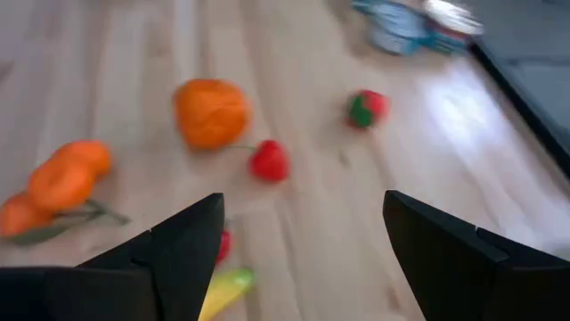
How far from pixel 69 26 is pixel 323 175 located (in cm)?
37.5

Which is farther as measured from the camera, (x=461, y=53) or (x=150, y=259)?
(x=461, y=53)

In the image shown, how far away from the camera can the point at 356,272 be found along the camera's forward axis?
0.863ft

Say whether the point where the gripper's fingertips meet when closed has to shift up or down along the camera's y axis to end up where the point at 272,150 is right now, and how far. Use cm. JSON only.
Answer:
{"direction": "up", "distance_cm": 2.7}

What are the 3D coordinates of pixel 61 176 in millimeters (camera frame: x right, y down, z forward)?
(-164, 13, 213)

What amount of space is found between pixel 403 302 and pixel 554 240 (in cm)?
19.3

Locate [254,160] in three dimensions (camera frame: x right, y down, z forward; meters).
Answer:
(-0.028, 0.001, 0.279)

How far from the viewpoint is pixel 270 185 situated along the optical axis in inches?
11.66

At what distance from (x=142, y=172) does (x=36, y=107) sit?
5.56 inches

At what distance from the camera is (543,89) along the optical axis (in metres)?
0.434

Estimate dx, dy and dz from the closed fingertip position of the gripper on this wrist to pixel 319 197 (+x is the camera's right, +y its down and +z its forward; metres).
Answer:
(0.026, 0.020, 0.187)

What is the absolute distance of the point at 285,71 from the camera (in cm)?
38.3

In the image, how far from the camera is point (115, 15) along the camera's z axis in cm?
39.3

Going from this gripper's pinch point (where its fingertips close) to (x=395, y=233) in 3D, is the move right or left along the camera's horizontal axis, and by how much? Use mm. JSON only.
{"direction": "right", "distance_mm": 27}

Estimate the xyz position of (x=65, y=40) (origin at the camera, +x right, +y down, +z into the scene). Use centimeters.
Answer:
(-27.1, -14.7, 35.8)

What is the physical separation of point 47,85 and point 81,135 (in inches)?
3.34

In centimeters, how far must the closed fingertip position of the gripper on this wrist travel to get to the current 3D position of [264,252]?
16.7

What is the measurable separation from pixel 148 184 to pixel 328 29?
338 mm

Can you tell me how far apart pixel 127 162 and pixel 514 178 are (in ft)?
1.419

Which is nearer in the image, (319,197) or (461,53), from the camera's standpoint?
(319,197)

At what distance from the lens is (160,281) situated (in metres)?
0.061

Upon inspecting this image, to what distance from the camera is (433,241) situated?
7.8 cm

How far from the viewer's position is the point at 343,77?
393 millimetres

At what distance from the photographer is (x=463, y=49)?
43.6cm

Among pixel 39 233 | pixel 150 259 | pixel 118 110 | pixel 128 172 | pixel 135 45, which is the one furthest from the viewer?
pixel 135 45

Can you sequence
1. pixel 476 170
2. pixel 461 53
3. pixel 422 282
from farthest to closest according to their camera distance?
1. pixel 461 53
2. pixel 476 170
3. pixel 422 282

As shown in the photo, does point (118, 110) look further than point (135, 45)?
No
